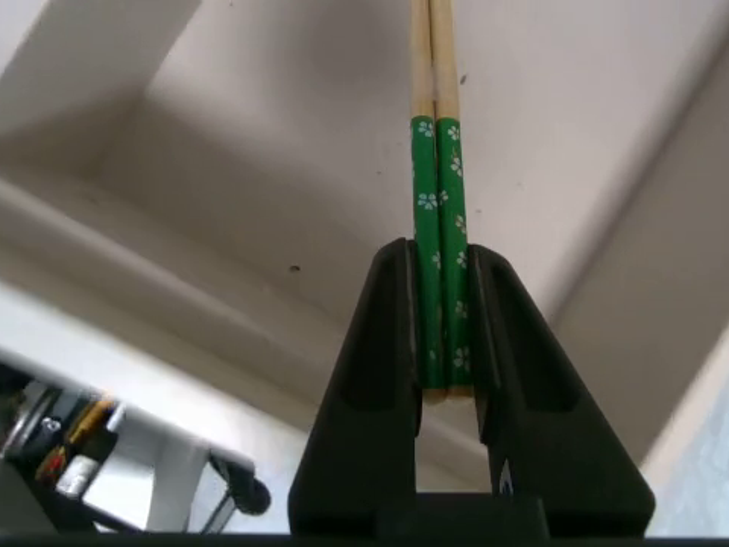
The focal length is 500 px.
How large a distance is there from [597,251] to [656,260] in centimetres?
6.0

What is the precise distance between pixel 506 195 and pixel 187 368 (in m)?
0.271

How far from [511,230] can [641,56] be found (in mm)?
171

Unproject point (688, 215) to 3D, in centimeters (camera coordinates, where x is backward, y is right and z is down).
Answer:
(-29.9, 20.7, -3.7)

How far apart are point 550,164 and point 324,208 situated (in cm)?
17.5

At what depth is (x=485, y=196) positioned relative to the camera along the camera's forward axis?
1.179 ft

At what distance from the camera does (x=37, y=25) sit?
0.182 m

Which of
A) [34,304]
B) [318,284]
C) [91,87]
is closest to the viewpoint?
[34,304]

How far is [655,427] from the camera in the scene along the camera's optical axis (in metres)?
0.250

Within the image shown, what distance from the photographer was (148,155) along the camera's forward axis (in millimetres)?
311

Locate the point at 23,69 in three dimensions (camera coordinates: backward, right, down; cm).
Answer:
(-18.9, -12.4, -7.5)

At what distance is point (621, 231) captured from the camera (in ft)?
1.148

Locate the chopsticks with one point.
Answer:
(436, 228)

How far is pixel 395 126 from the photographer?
339mm

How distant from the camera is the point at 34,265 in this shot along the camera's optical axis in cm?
16.5

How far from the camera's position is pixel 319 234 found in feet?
1.113

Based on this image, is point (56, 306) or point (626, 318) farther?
point (626, 318)

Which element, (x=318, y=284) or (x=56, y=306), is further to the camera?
(x=318, y=284)
